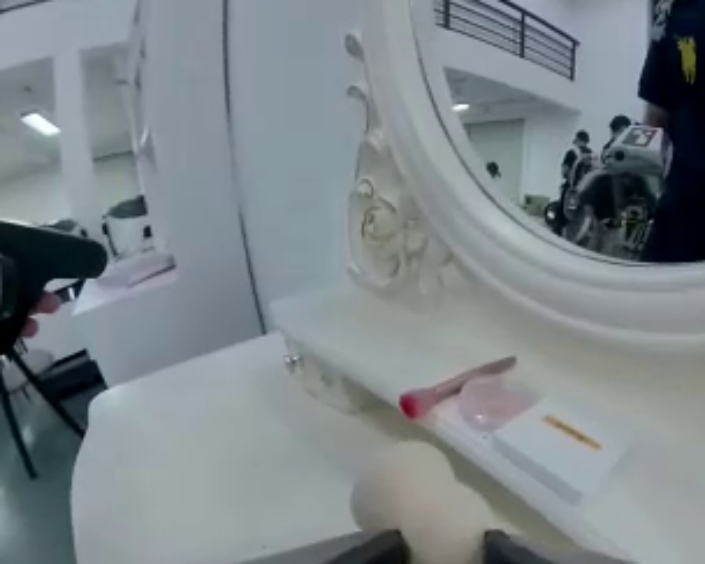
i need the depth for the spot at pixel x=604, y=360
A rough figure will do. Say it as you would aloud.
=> Twenty-one centimetres.
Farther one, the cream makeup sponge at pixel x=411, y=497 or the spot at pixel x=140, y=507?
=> The spot at pixel x=140, y=507.
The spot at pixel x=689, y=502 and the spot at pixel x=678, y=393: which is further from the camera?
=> The spot at pixel x=678, y=393.
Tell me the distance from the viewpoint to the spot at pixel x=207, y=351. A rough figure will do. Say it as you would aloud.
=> One hundred thirty-two centimetres.
